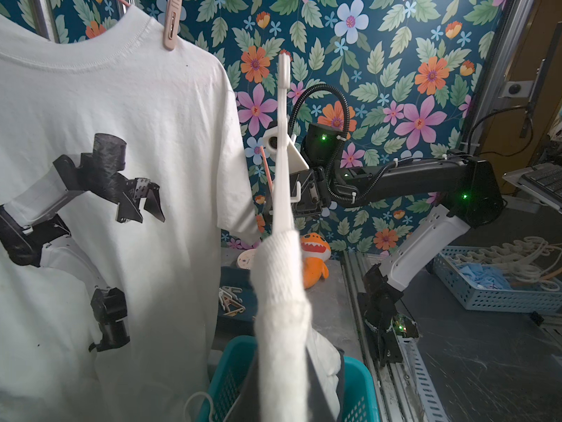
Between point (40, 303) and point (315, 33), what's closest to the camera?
Point (40, 303) is nearer.
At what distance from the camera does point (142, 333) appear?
I'd estimate 36.6 cm.
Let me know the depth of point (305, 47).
Roughly 68.0 cm from the viewpoint.
